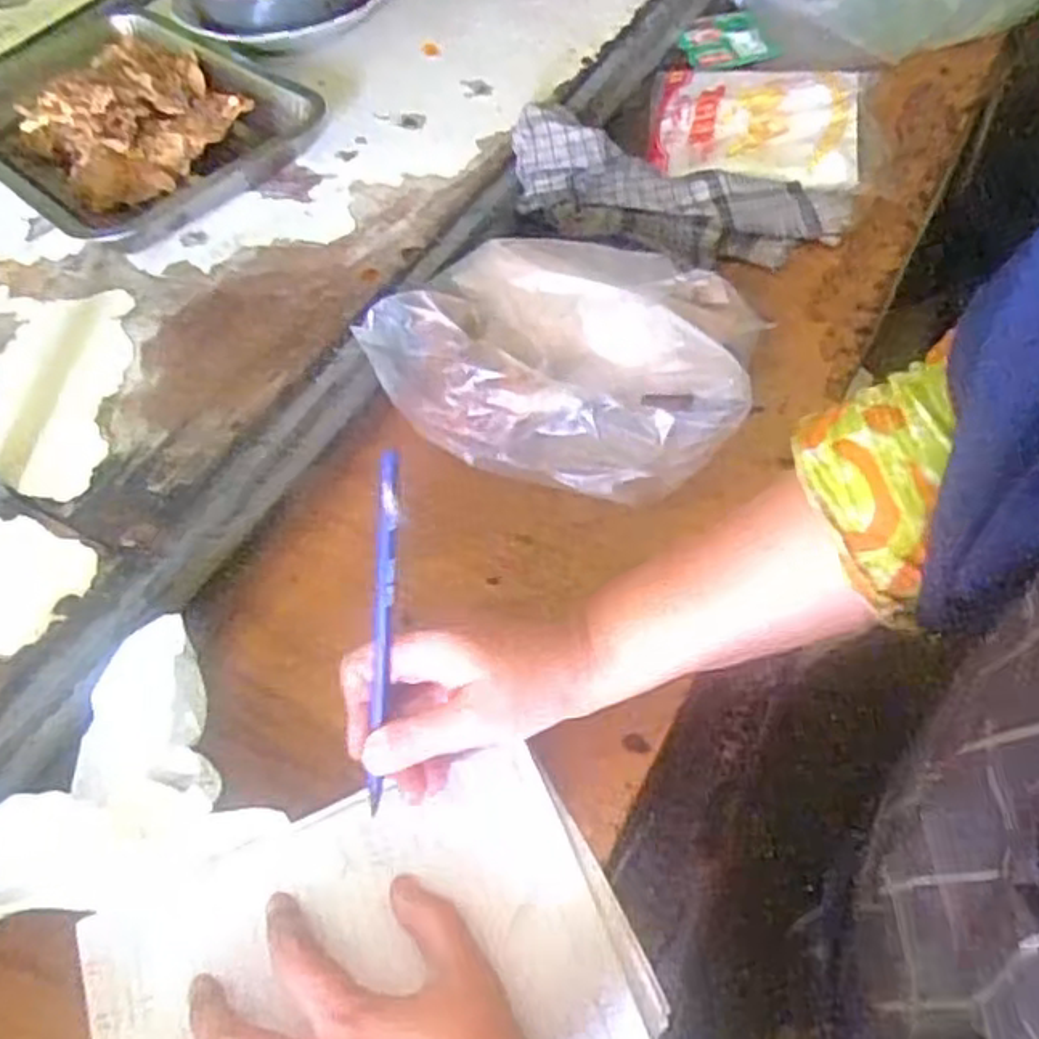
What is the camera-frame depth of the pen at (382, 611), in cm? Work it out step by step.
Edge pixels: (391, 450), (373, 813)
Physical size parallel to the image plane ≈ 16.1 cm
Apparent size = √((391 − 373)² + (813 − 450)²) = 363 px
Focal length ≈ 940 px
Distance = focal length × physical size / apparent size = 940 × 16.1 / 363 = 41.7 cm
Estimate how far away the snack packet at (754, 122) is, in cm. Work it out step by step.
Edge pixels: (650, 122), (858, 132)
Physical size parallel to the image plane ≈ 16.4 cm
Apparent size = √((858 − 650)² + (132 − 122)²) = 208 px
Distance = focal length × physical size / apparent size = 940 × 16.4 / 208 = 74.1 cm
